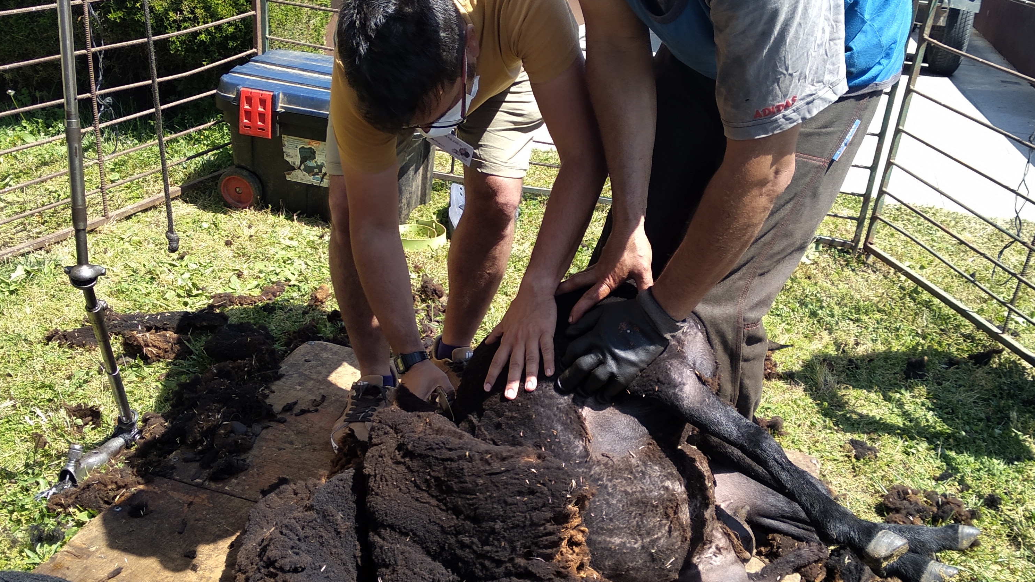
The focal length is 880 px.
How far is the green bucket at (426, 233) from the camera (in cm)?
527.3
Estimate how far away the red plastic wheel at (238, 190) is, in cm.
550.8
